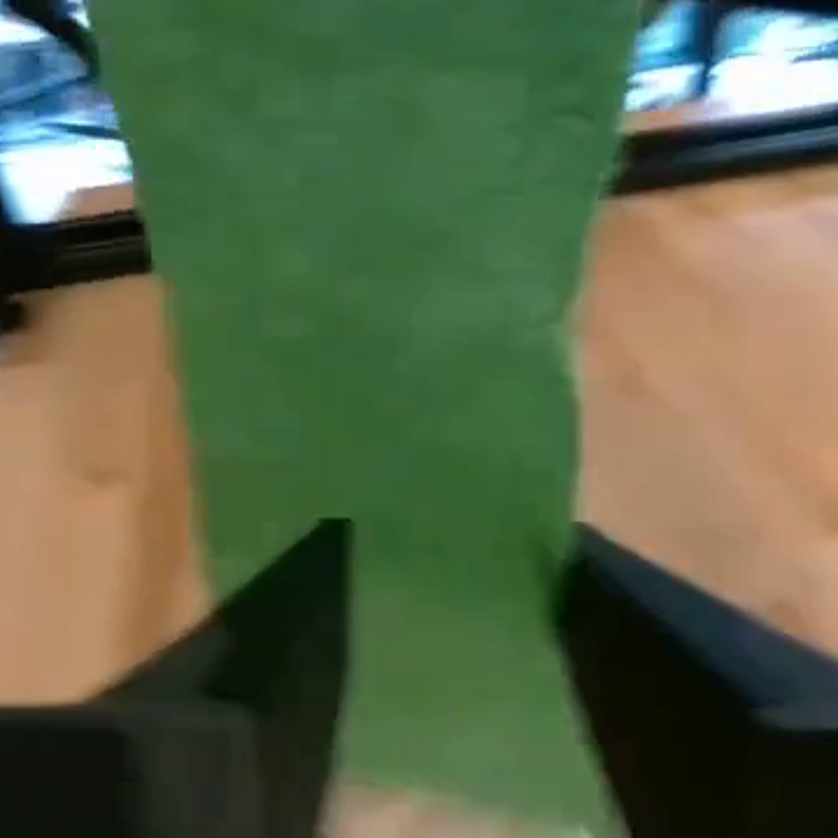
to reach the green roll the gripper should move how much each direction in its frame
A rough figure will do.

Left by 1 centimetre, up by 6 centimetres, back by 0 centimetres

